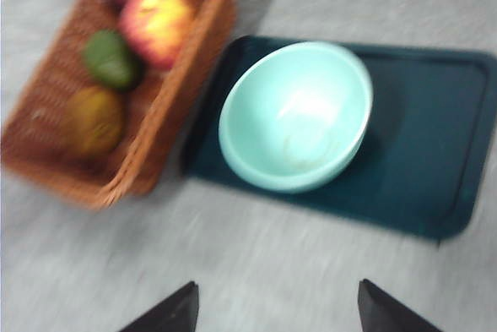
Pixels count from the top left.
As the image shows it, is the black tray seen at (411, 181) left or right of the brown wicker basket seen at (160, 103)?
right
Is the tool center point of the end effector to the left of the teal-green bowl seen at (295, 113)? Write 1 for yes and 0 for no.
1
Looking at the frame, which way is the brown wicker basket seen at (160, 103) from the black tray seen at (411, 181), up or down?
up
